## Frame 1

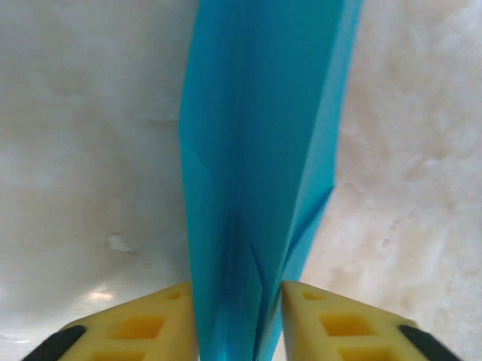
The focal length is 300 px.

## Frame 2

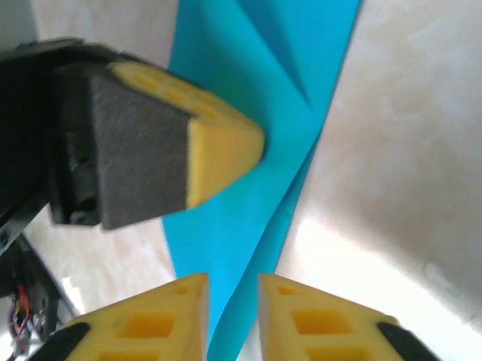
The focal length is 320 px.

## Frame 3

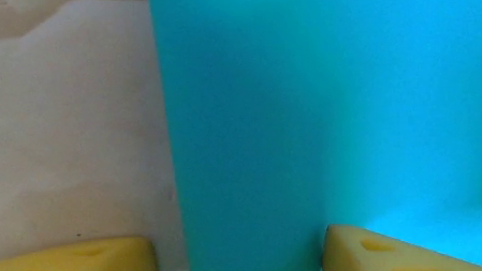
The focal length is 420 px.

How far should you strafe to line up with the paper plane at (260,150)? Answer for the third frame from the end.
Something like 0.7 cm to the right.
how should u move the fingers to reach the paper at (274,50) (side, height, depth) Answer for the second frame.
To get to the paper at (274,50): 1.7 cm to the right, 5.9 cm up and 7.0 cm forward.
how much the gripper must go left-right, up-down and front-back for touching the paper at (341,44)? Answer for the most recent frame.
2.1 cm to the right, 4.5 cm up and 0.7 cm forward, gripper frame.
